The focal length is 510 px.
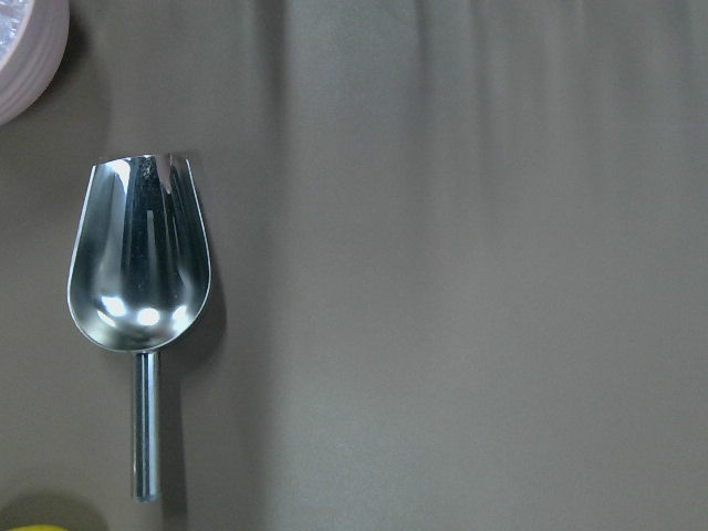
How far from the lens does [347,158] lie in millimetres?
385

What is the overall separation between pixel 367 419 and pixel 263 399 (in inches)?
3.11

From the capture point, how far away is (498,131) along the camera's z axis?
38.5cm

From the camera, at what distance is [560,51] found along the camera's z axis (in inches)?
15.20

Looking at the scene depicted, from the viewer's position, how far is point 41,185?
38.7 cm

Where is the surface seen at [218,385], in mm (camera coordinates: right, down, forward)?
(-102, 91, 382)

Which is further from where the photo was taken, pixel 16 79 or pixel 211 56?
pixel 211 56

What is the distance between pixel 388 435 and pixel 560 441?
12.7 cm

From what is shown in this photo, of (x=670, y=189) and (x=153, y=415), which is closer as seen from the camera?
(x=153, y=415)

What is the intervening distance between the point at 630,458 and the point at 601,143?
0.775ft

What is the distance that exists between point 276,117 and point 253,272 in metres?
0.118

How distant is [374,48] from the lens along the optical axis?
0.387 m

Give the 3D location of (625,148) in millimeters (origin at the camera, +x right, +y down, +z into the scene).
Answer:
(203, -87, 384)

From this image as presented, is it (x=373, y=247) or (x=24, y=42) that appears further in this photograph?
(x=373, y=247)

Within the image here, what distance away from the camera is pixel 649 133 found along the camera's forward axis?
38.4cm

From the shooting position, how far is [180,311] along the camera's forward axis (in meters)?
0.355

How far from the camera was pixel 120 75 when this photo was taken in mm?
388

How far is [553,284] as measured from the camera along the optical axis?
0.382 m

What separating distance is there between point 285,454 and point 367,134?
9.73 inches

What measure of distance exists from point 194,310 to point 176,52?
0.649 ft

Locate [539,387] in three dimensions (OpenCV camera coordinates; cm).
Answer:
(13.7, 9.2, 38.0)
